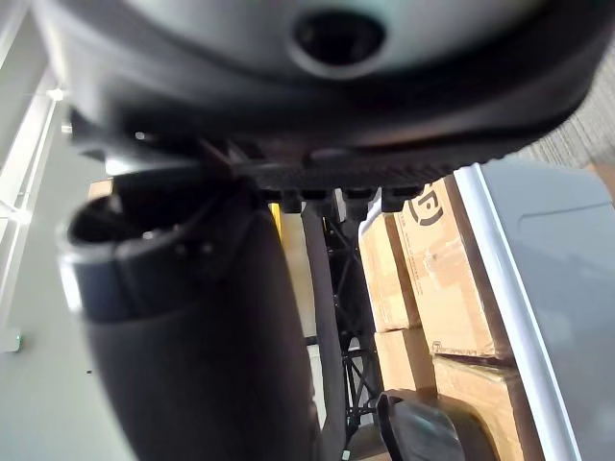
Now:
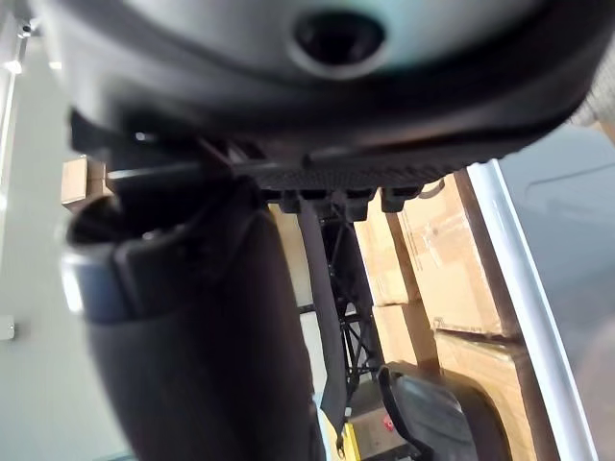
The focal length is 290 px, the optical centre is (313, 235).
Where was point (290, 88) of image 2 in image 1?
on the gripper
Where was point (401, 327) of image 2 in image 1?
[401, 353]
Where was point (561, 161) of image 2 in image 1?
[552, 197]
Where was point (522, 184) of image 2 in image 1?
[514, 216]
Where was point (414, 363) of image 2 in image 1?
[413, 389]
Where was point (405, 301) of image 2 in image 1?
[406, 325]
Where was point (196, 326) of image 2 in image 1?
on the gripper
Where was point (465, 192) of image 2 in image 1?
[461, 220]
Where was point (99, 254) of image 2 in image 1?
on the gripper
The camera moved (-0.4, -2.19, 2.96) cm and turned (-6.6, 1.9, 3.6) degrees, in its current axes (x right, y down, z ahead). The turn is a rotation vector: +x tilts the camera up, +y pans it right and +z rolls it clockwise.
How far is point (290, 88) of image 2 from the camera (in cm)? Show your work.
Same point in image 1: it moves with the camera, so can't triangulate
Estimated depth ≈ 4.9 cm
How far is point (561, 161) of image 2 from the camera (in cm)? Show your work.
Same point in image 1: (552, 197)
Lens distortion: small
Corrected for the turn = (552, 197) rotated by (6.6, -1.9, -3.6) degrees = (538, 149)
Shift in x = 538 − 561 = -23 px
Pixels from centre = 538 − 313 = 225 px
Depth = (focal length × move right − pixels from centre × move ahead) / shift = (290 × (-0.4) − 225 × 2.96) / (-23) = (-116 − 666) / (-23) = -782 / (-23) = 34.0 cm
